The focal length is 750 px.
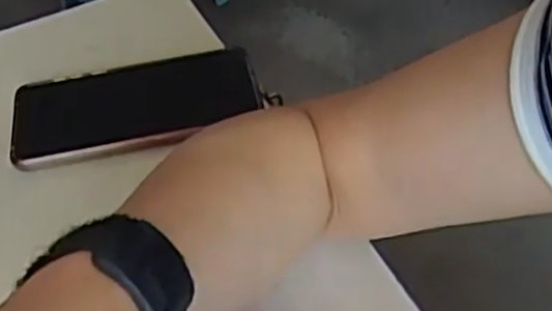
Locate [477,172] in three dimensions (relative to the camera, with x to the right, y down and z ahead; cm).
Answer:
(8.6, 0.7, 32.9)

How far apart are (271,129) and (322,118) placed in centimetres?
2.9

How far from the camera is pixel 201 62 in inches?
20.84

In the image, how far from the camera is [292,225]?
346 mm

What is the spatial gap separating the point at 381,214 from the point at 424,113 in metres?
0.06

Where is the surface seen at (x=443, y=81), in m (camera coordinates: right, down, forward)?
(0.074, -0.033, 0.335)

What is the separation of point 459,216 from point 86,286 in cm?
19.8

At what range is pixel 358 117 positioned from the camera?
356 mm

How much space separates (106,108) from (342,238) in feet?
0.71

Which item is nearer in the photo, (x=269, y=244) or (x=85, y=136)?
(x=269, y=244)

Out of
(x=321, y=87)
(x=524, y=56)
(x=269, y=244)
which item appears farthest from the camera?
(x=321, y=87)

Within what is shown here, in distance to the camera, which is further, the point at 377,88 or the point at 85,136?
the point at 85,136

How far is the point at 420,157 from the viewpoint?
0.33 metres

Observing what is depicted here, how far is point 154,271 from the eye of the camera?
0.739ft

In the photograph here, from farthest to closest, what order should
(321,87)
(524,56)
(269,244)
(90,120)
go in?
1. (321,87)
2. (90,120)
3. (269,244)
4. (524,56)

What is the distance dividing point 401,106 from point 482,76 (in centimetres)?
4.0

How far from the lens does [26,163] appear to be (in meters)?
0.47

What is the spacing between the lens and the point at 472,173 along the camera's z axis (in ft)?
1.08

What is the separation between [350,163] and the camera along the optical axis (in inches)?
13.75

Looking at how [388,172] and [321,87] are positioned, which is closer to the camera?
[388,172]

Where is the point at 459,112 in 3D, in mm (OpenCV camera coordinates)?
(78, -19, 325)

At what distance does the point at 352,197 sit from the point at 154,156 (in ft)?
0.55

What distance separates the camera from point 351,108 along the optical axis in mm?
364
